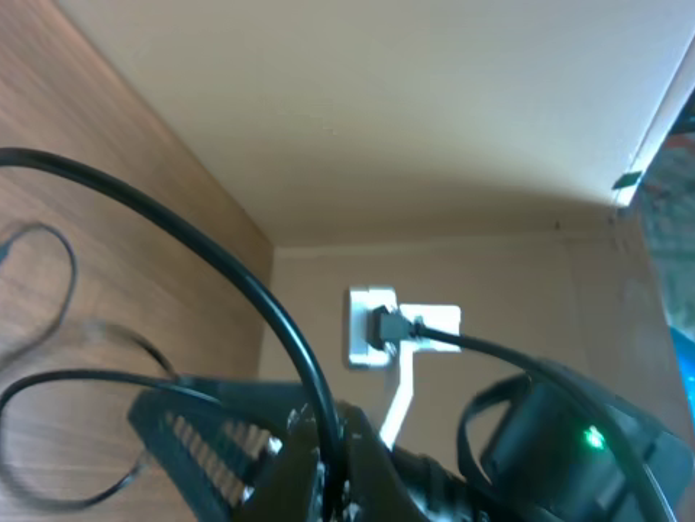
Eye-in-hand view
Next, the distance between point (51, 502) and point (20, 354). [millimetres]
Straight line: 171 mm.
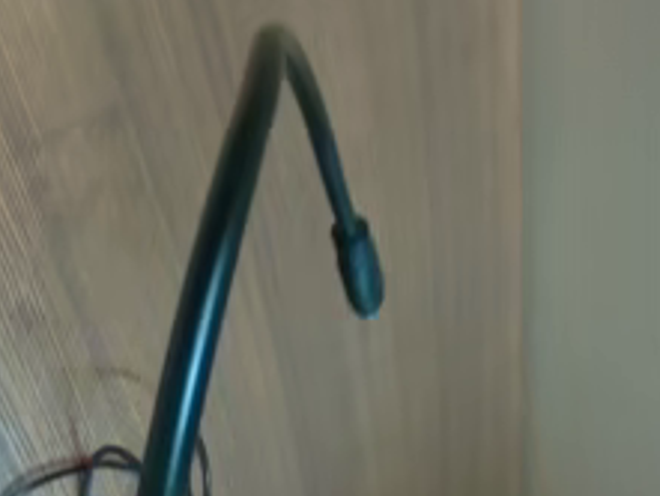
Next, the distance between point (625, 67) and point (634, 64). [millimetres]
Straight line: 5 mm.
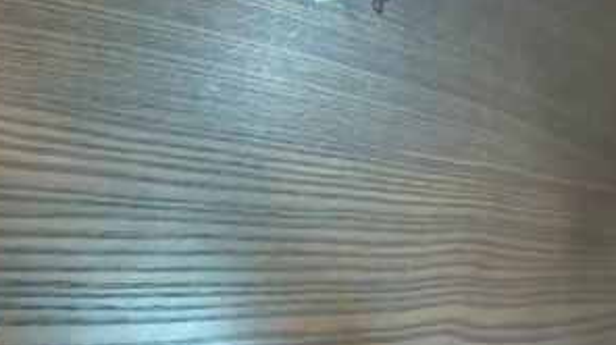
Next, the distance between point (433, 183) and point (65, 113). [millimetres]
Straight line: 243 mm.
